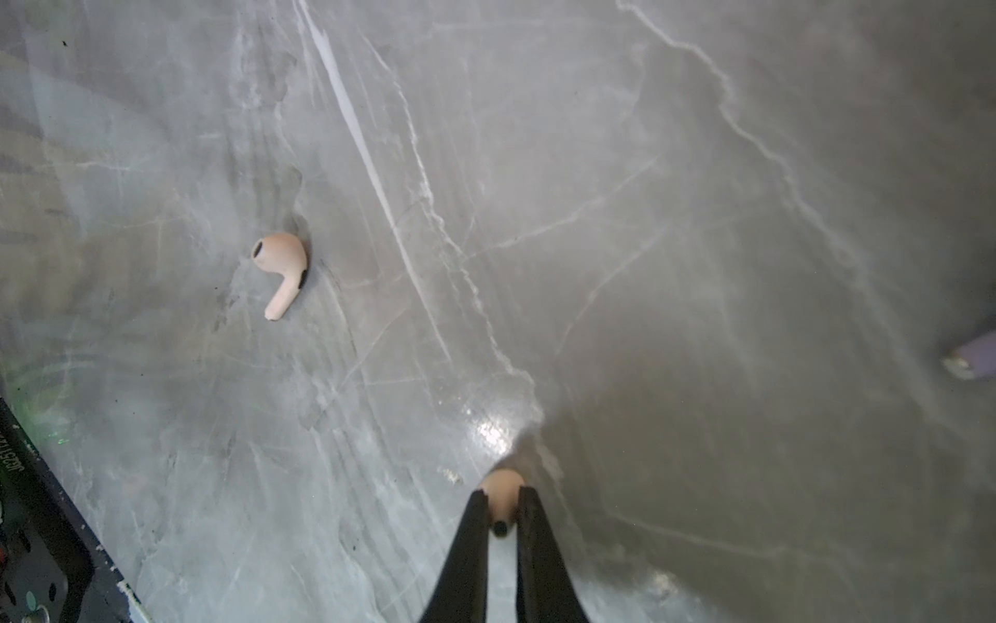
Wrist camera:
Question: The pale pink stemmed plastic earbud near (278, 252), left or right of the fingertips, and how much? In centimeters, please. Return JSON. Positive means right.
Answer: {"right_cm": -7.7}

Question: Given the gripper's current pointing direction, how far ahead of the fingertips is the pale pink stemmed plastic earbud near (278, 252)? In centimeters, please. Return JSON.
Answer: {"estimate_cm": 5.5}

